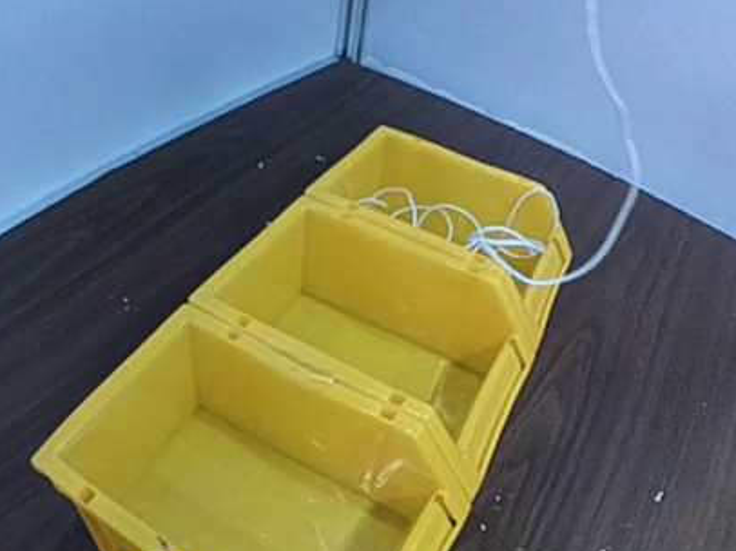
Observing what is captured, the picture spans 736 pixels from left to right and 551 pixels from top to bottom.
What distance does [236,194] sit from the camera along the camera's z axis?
518 millimetres

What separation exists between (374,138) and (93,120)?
0.868 ft

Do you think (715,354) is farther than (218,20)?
No

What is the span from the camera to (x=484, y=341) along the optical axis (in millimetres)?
384

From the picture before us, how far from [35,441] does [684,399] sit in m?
0.446

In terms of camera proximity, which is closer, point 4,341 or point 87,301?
point 4,341

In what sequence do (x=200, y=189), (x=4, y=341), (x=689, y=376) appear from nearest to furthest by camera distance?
1. (x=4, y=341)
2. (x=689, y=376)
3. (x=200, y=189)

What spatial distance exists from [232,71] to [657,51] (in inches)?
18.60

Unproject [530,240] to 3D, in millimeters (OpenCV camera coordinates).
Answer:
(125, -27, 459)

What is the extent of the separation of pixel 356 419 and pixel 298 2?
1.838 feet

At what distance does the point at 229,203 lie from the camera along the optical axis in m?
0.508

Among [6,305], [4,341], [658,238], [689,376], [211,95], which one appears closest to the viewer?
[4,341]

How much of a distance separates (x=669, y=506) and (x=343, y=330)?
25.1 centimetres

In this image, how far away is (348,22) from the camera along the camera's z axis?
0.773 m

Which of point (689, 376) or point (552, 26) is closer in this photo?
point (689, 376)

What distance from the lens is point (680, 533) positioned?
328 millimetres

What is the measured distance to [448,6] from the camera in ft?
2.307

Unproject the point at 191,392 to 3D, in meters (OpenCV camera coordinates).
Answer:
(-0.102, 0.068, 0.338)

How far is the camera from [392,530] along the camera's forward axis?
31.3 centimetres

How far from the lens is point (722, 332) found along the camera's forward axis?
1.546 feet

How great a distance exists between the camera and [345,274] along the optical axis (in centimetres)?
40.8

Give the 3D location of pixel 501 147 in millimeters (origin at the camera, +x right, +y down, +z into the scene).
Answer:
(145, -138, 642)

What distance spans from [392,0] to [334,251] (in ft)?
1.593
